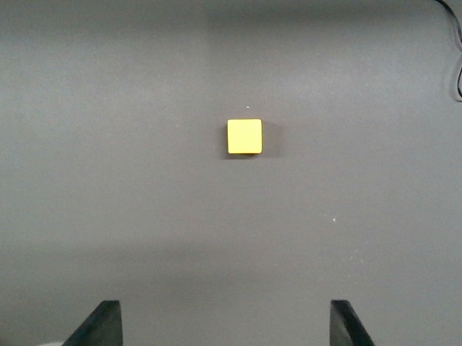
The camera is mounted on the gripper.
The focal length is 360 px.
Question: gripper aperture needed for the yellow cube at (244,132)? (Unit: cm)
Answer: It measures about 5.0 centimeters.

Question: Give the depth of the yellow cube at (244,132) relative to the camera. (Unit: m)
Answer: 0.536 meters from the camera.

